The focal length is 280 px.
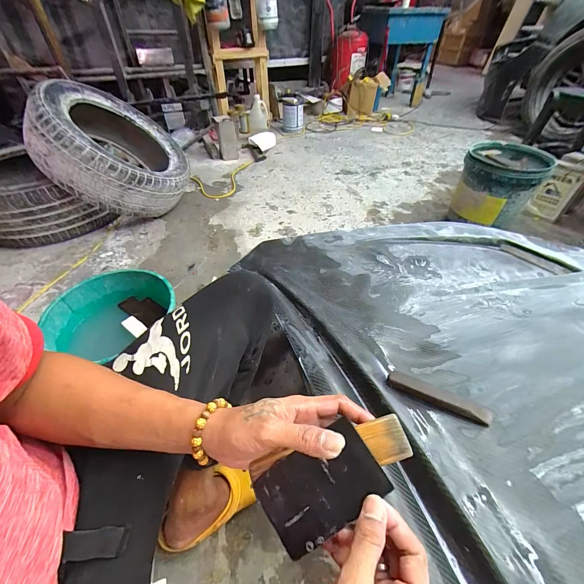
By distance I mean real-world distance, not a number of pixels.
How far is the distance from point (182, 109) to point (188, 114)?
12.8 centimetres

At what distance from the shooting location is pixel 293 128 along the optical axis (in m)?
2.344

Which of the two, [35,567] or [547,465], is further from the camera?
[547,465]

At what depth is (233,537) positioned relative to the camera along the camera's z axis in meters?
0.557

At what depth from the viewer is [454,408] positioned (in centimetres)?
39.8

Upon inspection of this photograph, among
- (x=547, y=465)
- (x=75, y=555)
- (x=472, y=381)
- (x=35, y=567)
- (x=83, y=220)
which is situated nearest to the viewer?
(x=35, y=567)

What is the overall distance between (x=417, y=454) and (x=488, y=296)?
1.189 ft

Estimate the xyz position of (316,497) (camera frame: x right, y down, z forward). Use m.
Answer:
(0.022, 0.181, 0.250)

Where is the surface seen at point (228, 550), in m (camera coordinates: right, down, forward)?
(-0.121, 0.497, 0.544)

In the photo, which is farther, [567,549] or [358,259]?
[358,259]

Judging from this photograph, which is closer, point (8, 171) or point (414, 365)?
point (414, 365)

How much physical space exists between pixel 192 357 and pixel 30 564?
0.229m

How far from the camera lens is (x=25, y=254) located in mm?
1160

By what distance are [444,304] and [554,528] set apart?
33.8 cm

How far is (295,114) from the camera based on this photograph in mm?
2309

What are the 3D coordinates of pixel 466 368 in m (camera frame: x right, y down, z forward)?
(0.274, 0.120, 0.445)

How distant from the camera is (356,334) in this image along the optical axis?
0.517 metres

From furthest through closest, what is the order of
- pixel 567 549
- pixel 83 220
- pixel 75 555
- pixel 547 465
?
pixel 83 220
pixel 547 465
pixel 567 549
pixel 75 555

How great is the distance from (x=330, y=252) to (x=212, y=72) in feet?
7.447

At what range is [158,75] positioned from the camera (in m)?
2.175

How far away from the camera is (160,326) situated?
0.442 metres

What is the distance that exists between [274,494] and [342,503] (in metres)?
0.064

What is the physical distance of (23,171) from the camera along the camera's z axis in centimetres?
128.9
